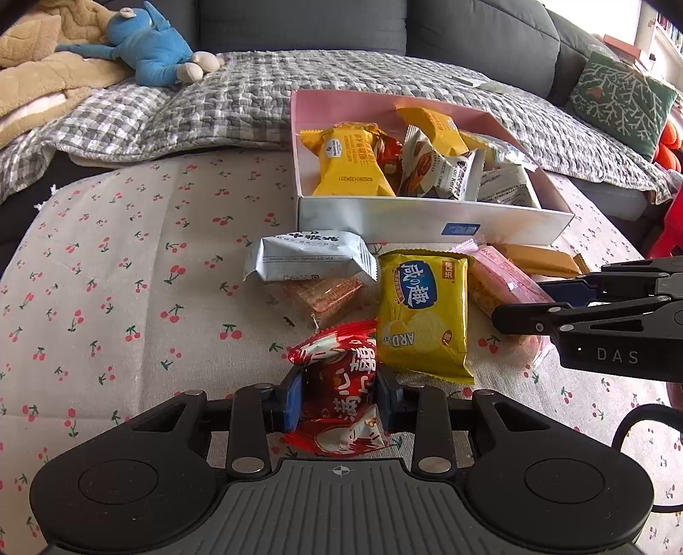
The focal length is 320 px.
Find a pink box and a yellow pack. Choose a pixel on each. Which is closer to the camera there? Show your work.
Pink box: at (378, 218), depth ~ 21.8 cm
Yellow pack: at (423, 307), depth ~ 17.4 cm
Comparison: 17.4 < 21.8
Closer to the camera: yellow pack
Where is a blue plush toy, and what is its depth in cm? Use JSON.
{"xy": [164, 54], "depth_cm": 41.7}
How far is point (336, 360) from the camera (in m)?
0.136
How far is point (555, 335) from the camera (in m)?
0.132
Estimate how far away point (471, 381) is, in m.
0.157
